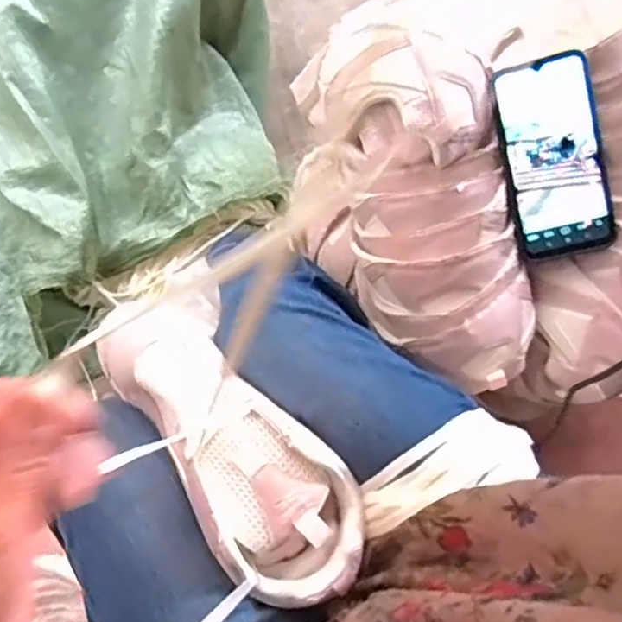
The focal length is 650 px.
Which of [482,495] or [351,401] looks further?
[351,401]

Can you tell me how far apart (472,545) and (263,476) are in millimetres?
138

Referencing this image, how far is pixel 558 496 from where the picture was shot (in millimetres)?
361

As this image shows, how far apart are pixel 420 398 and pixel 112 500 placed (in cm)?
22.5

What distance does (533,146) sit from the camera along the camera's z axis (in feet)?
1.877

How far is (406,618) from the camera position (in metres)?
0.347

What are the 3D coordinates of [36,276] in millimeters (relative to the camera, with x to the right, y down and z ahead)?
(-323, -40, 744)

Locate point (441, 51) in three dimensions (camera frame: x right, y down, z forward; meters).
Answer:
(0.106, -0.212, 0.545)

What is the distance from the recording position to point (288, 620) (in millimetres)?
445

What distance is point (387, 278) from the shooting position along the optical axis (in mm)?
572

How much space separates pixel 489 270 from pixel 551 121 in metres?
0.136

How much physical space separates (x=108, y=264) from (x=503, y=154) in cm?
52.3

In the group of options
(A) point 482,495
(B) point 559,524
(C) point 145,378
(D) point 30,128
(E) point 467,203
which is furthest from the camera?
(D) point 30,128

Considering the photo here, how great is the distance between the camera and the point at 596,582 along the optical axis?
13.31 inches

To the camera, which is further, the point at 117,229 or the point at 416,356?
the point at 117,229

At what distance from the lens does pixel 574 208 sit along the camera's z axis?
58.7 centimetres

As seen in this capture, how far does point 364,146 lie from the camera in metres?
0.572

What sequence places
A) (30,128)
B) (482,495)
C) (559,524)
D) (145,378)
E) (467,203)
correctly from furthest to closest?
1. (30,128)
2. (467,203)
3. (145,378)
4. (482,495)
5. (559,524)

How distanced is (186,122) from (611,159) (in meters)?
0.540

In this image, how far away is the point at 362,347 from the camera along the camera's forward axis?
488 millimetres

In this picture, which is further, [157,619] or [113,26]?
[113,26]

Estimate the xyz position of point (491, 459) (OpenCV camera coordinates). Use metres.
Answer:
(0.127, 0.105, 0.462)

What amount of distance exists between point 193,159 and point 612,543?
2.243 feet
